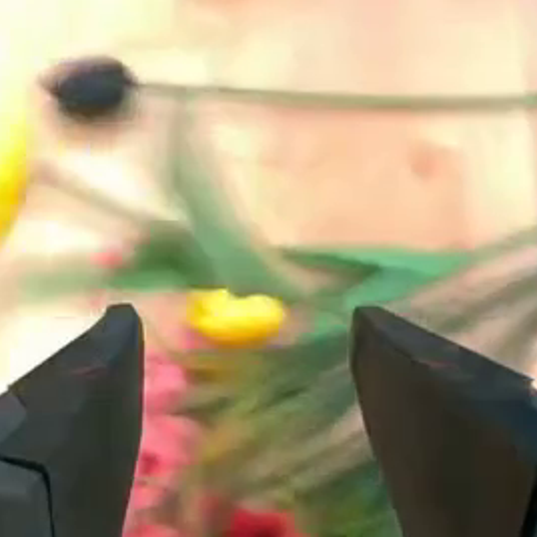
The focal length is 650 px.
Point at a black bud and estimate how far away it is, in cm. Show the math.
Position in the image: (91, 85)
Edges: (47, 89), (135, 89)
Size in the image = 135 - 47 = 88 px
Actual size ≈ 4.6 cm
Depth = focal length · actual size / size in the image = 650 · 4.6 / 88 = 34.0 cm
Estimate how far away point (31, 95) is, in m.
0.365
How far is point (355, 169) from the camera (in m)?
0.368
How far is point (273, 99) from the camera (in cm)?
38.1
